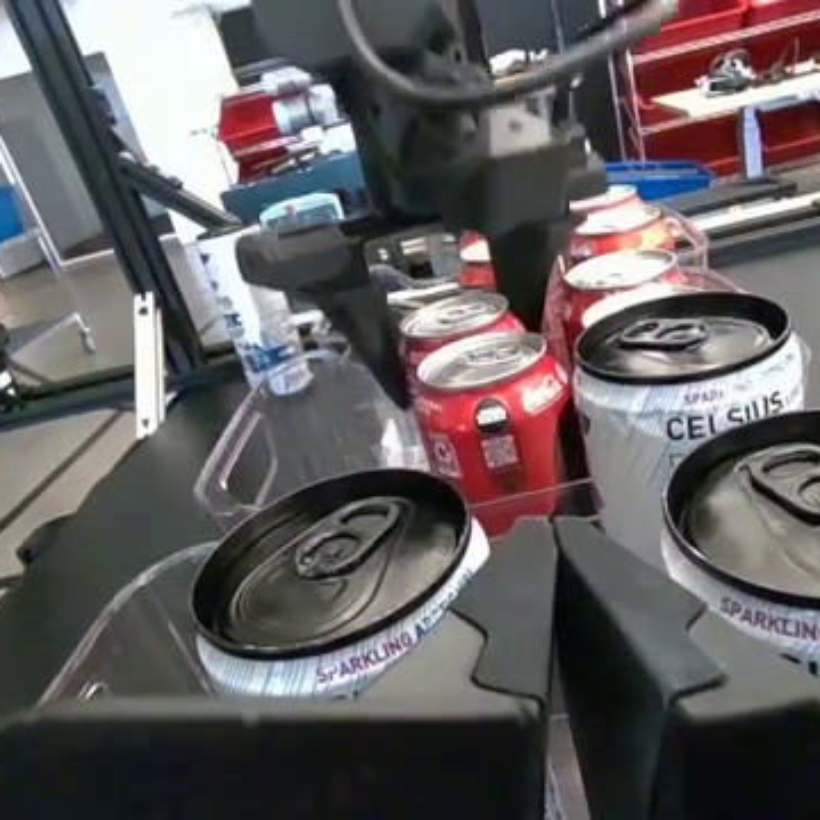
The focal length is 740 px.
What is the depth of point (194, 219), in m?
0.722
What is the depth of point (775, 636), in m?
0.102
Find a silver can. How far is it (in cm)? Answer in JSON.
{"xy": [689, 372], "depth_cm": 16.8}
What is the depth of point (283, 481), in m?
0.398
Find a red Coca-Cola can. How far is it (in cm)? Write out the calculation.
Location: (470, 315)
Endpoints: (403, 353), (506, 300)
Size in the image = sqrt((506 - 403)^2 + (353 - 300)^2) = 116 px
Actual size ≈ 5.6 cm
Distance from the camera = focal length * actual size / size in the image = 740 * 5.6 / 116 = 35.7 cm
